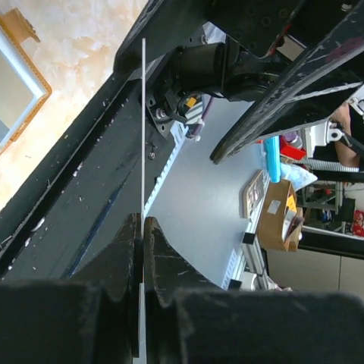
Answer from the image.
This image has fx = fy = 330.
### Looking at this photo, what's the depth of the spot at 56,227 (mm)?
Somewhere near 283 mm.

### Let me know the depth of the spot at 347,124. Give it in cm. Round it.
133 cm.

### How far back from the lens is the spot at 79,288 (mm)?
I'd say 32 mm.

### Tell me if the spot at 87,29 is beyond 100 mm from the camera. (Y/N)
Y

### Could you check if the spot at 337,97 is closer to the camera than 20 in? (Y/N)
Y

